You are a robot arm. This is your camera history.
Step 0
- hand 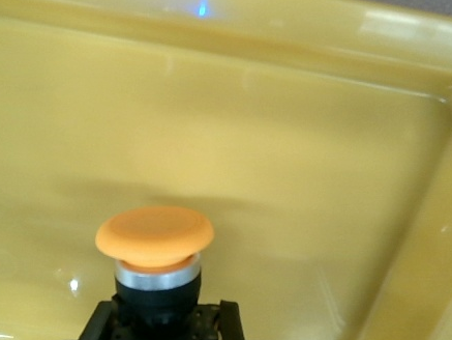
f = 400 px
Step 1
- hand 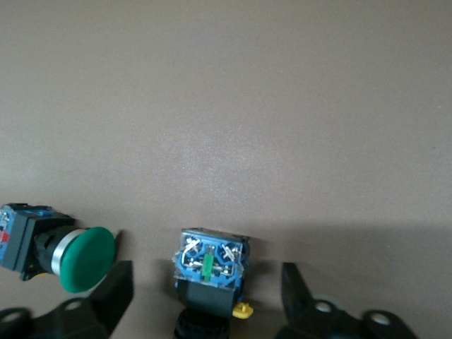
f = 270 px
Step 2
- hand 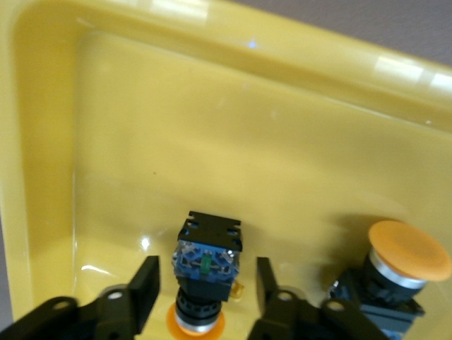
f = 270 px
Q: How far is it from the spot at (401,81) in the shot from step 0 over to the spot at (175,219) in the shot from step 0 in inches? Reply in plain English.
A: I get 3.6 inches.
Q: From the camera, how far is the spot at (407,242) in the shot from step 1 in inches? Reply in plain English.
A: Depth: 5.7 inches.
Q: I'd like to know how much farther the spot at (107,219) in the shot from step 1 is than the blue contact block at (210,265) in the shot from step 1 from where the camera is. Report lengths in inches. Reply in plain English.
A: It's 1.8 inches farther away.
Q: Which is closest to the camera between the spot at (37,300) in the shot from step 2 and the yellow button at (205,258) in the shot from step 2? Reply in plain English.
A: Going with the yellow button at (205,258) in the shot from step 2.
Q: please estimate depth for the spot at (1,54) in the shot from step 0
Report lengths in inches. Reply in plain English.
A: The spot at (1,54) in the shot from step 0 sits about 5.5 inches away.
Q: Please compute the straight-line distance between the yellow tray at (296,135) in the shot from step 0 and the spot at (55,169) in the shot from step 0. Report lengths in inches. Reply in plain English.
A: Just about 3.8 inches.
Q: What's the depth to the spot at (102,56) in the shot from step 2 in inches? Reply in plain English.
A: Looks like 5.4 inches.
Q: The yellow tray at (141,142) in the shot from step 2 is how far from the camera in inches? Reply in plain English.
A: Its depth is about 6.1 inches.
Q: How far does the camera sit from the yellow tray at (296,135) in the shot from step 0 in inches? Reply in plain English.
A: The yellow tray at (296,135) in the shot from step 0 sits about 6.1 inches away.
